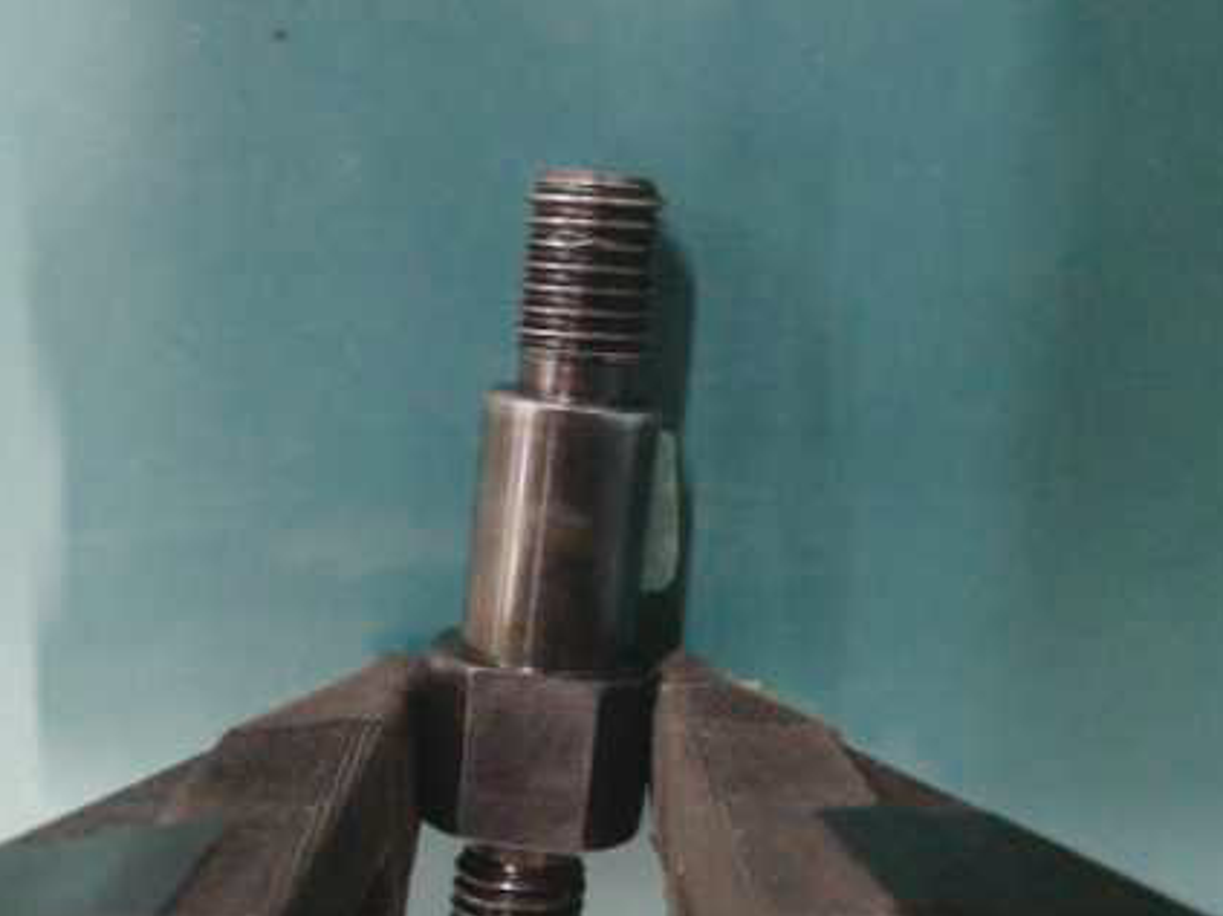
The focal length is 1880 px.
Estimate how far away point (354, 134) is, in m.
0.143
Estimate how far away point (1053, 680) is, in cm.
15.8
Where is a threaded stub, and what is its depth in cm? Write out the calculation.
Pixel: (518, 902)
Edge pixels: (455, 895), (578, 911)
Apparent size = sqrt((578 - 455)**2 + (911 - 895)**2) = 124 px
Actual size ~ 1.1 cm
Distance = focal length * actual size / apparent size = 1880 * 1.1 / 124 = 16.7 cm
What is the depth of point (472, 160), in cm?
14.4
